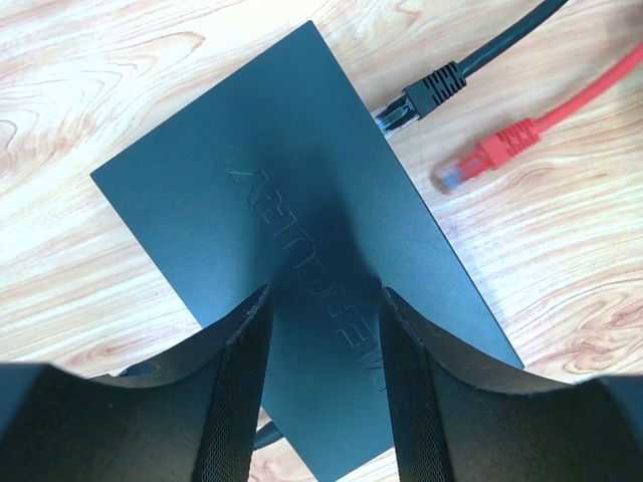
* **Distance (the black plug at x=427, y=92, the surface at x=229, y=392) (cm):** 12.5
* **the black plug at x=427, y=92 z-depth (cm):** 14.9
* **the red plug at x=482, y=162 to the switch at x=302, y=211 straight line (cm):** 8.1
